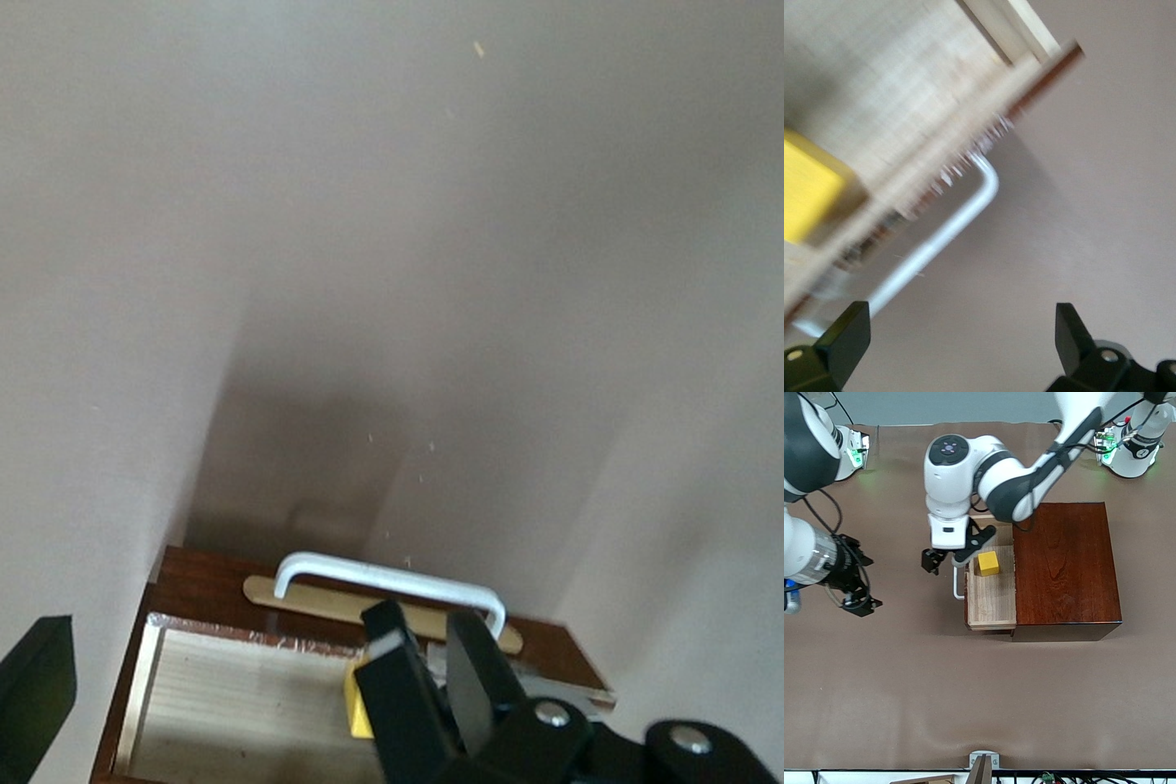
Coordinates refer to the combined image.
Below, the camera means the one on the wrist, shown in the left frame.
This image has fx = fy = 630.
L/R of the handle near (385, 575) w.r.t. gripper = right
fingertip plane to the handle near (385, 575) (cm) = 26.3
